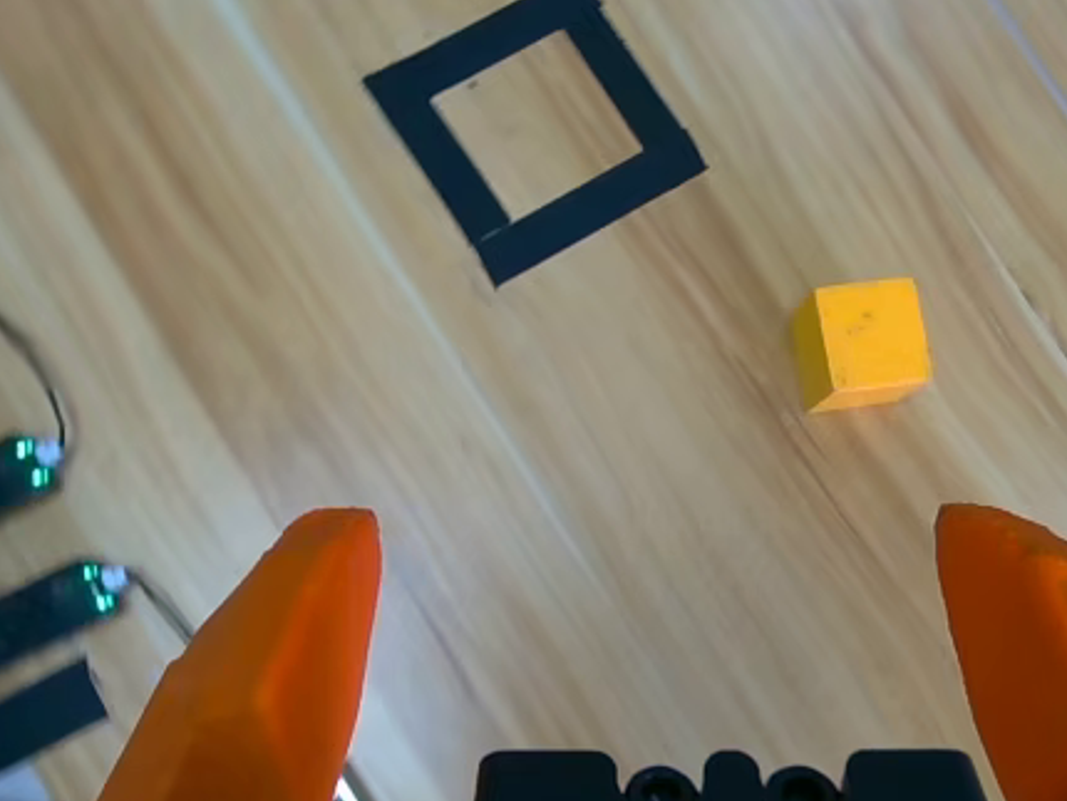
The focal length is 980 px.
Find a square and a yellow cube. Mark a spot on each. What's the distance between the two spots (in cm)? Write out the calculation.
Square: at (512, 244), depth ≈ 38.8 cm
Yellow cube: at (859, 331), depth ≈ 35.9 cm
Difference across the image ≈ 13.7 cm
Depth difference = 38.8 - 35.9 = 2.9 cm
Distance = √(difference across the image² + depth difference²) = √(13.7² + 2.9²) = 14.0 cm
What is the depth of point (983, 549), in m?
0.132
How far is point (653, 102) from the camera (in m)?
0.402
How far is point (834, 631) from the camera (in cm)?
38.4
